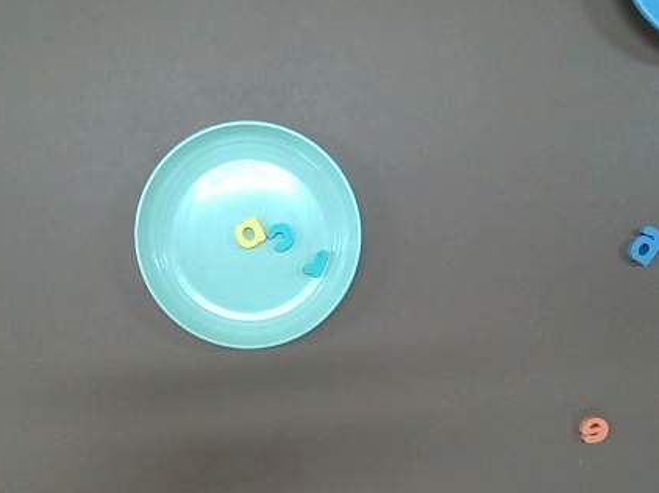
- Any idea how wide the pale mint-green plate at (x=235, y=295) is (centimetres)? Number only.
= 19.6
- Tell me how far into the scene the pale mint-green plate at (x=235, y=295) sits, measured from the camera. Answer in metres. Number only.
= 0.555
